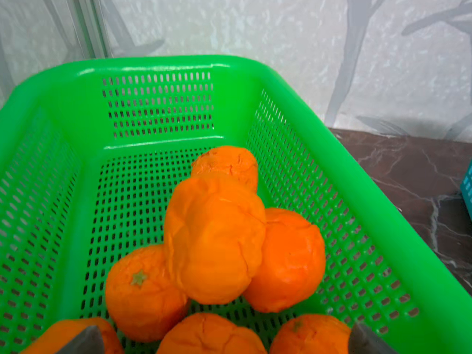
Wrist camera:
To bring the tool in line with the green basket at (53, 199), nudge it left.
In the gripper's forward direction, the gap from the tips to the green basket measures 13.6 centimetres.
